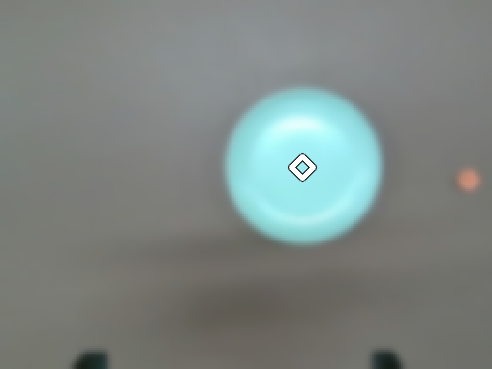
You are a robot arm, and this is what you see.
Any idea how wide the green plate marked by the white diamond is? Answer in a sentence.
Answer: I'd estimate 7.8 inches.
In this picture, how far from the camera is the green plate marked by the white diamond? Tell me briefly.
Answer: Looks like 23.2 inches.
